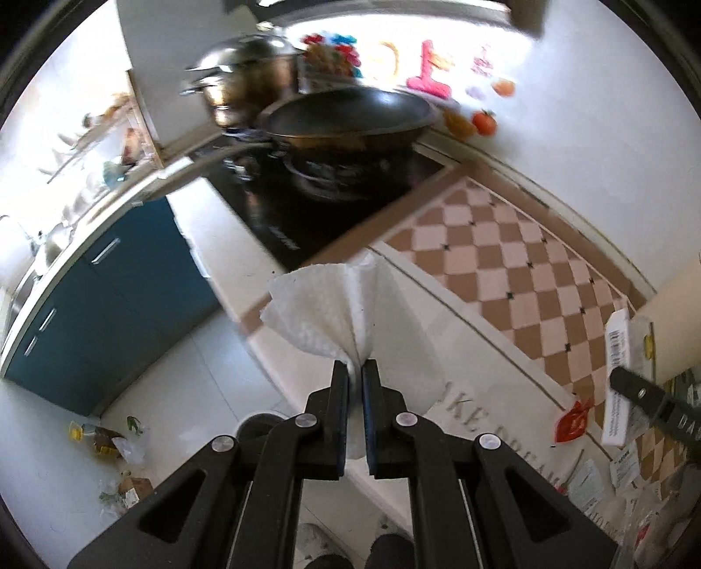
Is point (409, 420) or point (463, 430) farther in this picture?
point (463, 430)

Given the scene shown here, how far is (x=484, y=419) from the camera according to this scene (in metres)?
0.261

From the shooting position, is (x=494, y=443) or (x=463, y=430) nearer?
(x=494, y=443)

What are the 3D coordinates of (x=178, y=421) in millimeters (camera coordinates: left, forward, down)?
(797, 938, 594)

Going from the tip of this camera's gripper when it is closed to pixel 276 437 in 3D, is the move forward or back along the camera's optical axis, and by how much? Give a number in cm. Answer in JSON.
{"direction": "back", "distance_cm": 6.3}

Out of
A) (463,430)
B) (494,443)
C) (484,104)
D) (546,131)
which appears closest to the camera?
(494,443)

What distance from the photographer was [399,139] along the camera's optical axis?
13.62 inches

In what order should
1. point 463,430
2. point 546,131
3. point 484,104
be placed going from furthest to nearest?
point 484,104 > point 546,131 > point 463,430

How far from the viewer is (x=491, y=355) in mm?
303

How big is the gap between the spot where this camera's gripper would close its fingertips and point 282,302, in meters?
0.050

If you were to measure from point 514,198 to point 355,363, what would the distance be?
525 millimetres

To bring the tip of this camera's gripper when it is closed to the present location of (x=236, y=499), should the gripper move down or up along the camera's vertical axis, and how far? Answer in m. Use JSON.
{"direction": "down", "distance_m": 0.024}

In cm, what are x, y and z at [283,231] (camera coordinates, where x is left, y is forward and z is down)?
(11.3, 43.0, -10.6)

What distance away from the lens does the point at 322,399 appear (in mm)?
94

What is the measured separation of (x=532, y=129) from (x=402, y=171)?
28.9 cm

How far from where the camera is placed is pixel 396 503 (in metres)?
0.214

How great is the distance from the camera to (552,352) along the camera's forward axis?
0.291m

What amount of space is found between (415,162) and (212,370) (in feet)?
3.766

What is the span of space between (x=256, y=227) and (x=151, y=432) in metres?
1.227

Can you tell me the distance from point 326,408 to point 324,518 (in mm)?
1028

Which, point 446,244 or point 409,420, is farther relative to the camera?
point 446,244

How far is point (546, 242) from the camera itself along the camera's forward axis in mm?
398

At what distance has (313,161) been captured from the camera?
15.22 inches

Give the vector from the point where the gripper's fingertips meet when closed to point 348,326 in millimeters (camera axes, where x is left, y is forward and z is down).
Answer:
(0, 0, -19)

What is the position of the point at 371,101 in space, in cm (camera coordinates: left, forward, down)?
(-4.5, 43.8, -39.7)

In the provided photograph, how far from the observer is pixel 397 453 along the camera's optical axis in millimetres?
67

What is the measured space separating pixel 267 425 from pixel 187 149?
983 millimetres
